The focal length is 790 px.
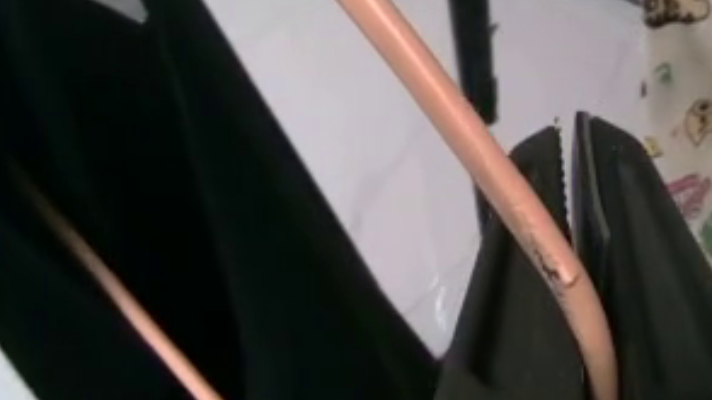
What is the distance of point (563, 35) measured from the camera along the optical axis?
5.365ft

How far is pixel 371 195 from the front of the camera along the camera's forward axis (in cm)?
146.2

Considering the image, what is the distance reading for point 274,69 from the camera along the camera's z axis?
1732 millimetres

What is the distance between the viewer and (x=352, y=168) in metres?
1.514

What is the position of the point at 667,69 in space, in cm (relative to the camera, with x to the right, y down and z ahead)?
(18.7, -7.9, 44.6)

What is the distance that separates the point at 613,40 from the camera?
62.74 inches

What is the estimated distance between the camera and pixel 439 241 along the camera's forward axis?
1.369 metres

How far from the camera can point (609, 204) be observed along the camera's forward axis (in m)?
0.110

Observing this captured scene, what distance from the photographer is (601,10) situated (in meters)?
1.654

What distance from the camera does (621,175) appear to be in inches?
4.51

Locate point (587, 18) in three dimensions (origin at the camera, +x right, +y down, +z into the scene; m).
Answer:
(0.508, -0.401, 1.650)
